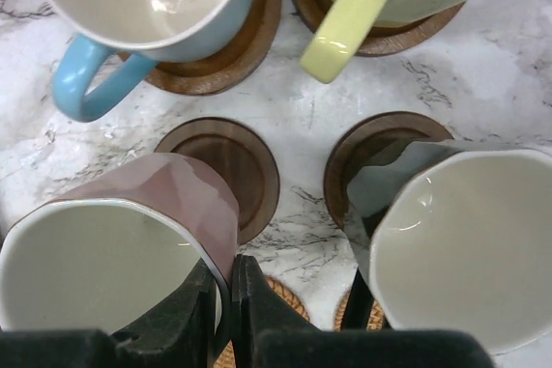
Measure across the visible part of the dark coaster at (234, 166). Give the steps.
Actual size ~ 8.3 cm
Edges: (187, 122), (273, 215)
Size in the image = sqrt((273 - 187)**2 + (215 - 122)**2) = 127 px
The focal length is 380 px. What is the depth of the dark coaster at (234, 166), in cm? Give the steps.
Distance = focal length * actual size / size in the image = 380 * 8.3 / 127 = 24.8 cm
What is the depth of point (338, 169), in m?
0.25
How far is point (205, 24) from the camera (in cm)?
13.2
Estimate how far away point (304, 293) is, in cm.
27.6
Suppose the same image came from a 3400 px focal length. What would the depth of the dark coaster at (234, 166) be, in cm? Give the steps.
Distance = focal length * actual size / size in the image = 3400 * 8.3 / 127 = 222.2 cm
